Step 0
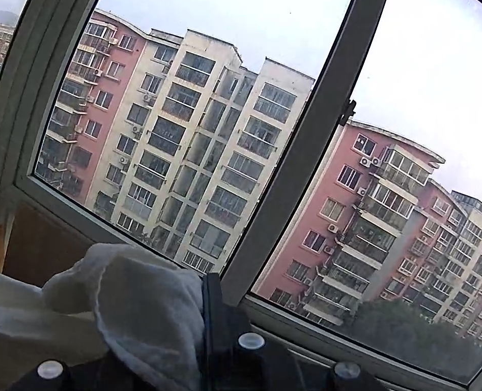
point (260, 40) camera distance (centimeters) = 59
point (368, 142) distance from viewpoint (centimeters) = 60
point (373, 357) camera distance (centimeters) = 63
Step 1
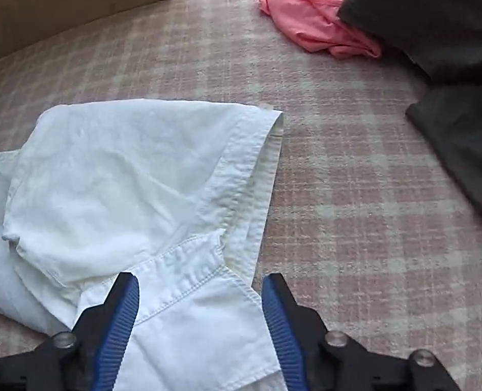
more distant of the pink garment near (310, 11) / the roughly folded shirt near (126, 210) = pink garment
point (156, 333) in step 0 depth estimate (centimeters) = 8
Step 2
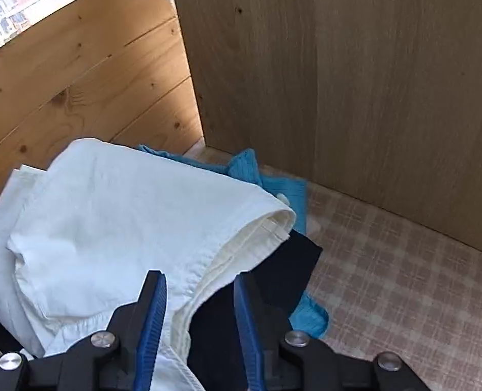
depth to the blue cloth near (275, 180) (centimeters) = 27
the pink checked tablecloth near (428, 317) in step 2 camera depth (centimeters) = 24
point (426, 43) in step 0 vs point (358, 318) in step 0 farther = point (358, 318) in step 0
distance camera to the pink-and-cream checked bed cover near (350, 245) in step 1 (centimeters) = 17
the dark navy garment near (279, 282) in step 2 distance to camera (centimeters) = 20
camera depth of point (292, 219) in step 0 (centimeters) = 64
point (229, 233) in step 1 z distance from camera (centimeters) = 18
